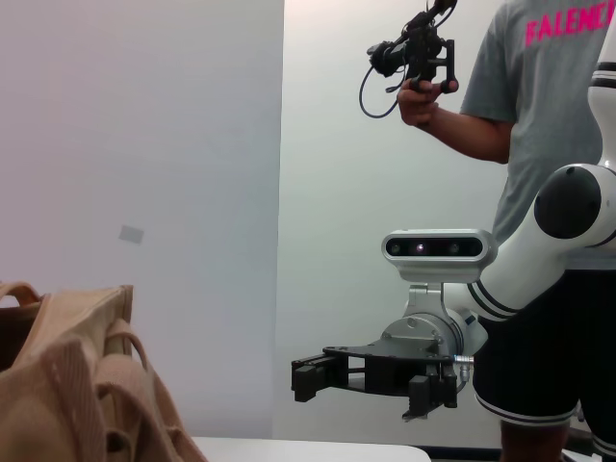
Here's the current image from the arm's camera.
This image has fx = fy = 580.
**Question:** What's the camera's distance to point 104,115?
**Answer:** 0.894 m

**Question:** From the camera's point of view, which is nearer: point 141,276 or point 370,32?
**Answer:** point 141,276

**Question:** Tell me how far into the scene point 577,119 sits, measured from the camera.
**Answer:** 1.100 m

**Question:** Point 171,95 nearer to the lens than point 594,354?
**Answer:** yes

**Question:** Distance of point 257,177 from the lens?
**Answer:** 0.928 m

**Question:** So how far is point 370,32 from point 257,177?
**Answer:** 1.578 m

